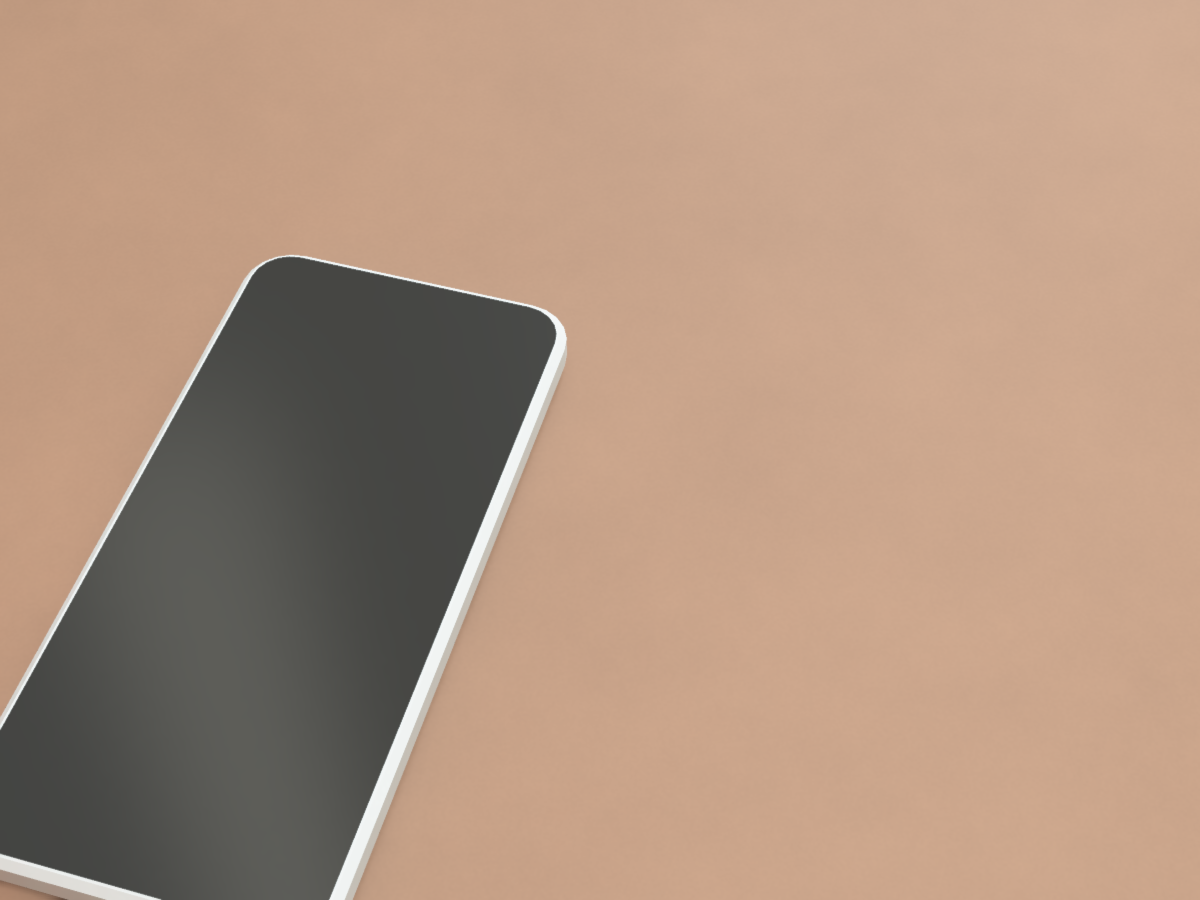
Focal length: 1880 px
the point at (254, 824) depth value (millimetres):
324
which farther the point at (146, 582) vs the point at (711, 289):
point at (711, 289)
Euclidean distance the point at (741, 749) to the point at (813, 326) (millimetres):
105
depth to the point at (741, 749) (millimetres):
342
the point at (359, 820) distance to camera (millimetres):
324
